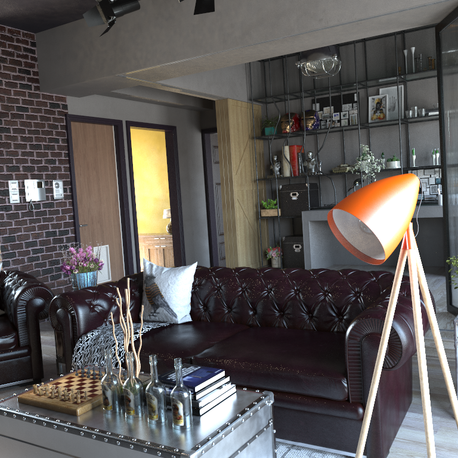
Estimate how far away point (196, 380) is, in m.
2.483
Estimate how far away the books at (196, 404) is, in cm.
250.2
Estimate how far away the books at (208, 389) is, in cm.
249.9
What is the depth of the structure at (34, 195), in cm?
629.8
